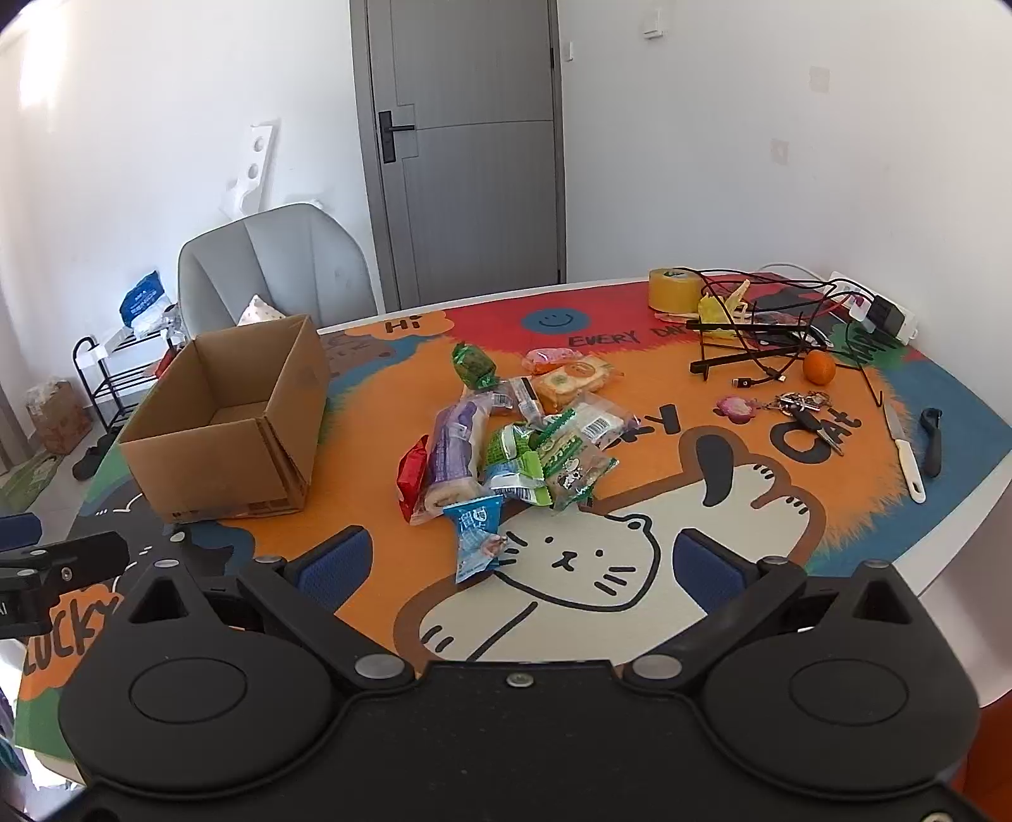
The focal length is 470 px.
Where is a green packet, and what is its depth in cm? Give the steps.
Position in the image: (518, 478)
Opposite edges: (492, 493), (543, 476)
Span in the image = √((543 - 492)² + (493 - 476)²) = 54 px
Real span ≈ 4.1 cm
Depth = focal length · real span / span in the image = 470 · 4.1 / 54 = 35.7 cm
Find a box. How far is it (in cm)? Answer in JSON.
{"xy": [222, 437], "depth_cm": 30.0}
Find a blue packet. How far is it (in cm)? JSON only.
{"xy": [475, 518], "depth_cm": 31.1}
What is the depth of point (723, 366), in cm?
52.5
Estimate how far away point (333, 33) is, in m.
1.335
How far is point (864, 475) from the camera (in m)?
0.357
